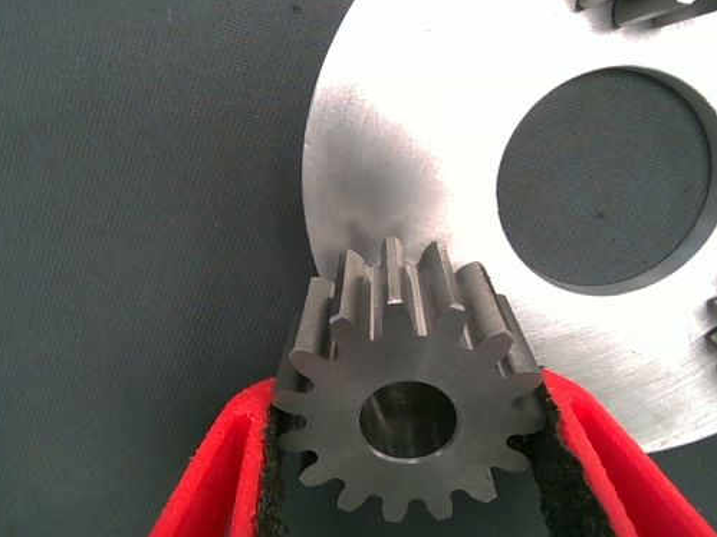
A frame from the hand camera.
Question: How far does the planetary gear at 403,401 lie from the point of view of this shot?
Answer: Approximately 9.3 cm.

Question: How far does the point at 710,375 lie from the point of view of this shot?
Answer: Approximately 13.5 cm.

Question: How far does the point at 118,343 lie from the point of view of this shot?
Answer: Approximately 15.2 cm.

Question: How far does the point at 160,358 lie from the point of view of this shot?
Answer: Approximately 15.2 cm.

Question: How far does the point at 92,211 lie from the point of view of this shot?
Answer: Approximately 14.1 cm.

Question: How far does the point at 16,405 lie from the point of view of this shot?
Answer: Approximately 15.9 cm.

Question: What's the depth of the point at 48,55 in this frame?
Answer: Approximately 13.1 cm.

